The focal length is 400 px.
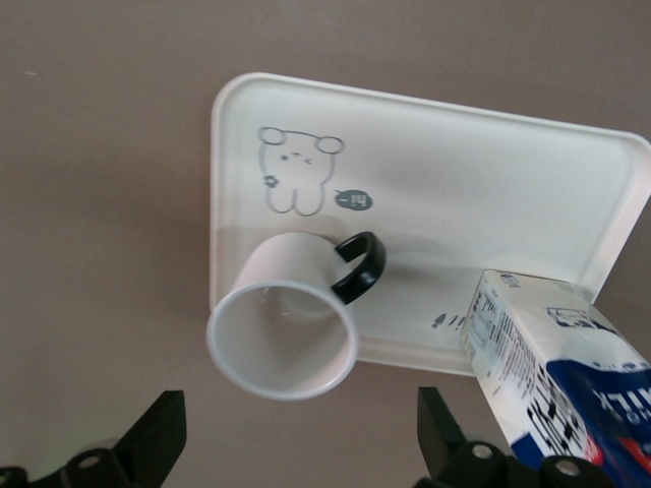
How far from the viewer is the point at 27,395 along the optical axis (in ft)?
1.33

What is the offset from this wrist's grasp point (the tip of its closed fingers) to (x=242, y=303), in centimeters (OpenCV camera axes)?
(-5.1, -2.3, 11.8)

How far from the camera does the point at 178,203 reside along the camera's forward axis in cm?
30.5

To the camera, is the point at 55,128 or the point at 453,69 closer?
the point at 453,69

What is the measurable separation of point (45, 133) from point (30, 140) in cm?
1.4

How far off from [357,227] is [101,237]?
0.21 metres

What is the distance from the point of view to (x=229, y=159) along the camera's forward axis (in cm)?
28.6

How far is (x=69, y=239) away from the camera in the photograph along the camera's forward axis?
1.062 ft

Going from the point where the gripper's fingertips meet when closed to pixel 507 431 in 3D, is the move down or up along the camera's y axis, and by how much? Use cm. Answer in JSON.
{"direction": "down", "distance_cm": 5.7}

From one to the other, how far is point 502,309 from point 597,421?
9.6 centimetres

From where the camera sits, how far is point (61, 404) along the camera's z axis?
1.340 ft

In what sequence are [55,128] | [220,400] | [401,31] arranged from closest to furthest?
[401,31]
[55,128]
[220,400]

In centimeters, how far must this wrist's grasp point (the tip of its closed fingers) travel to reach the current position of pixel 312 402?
24.0

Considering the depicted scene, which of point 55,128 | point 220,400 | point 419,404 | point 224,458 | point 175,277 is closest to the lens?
point 419,404

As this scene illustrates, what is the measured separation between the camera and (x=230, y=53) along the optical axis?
258mm

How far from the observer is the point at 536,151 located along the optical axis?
10.69 inches

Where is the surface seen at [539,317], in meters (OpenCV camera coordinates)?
(0.134, 0.044, 0.250)

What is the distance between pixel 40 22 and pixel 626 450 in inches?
16.09

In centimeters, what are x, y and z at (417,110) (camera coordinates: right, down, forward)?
(6.0, -9.3, 26.5)

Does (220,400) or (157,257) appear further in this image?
(220,400)

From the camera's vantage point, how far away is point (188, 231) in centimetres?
31.5

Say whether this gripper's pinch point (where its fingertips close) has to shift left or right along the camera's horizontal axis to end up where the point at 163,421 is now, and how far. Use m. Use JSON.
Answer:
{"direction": "left", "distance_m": 0.045}

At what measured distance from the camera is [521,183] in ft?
0.92

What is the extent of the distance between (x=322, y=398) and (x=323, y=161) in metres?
0.23

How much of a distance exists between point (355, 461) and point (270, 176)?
31.8 centimetres

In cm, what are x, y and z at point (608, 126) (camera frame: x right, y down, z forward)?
(18.9, -8.2, 26.4)

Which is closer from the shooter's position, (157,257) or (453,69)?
(453,69)
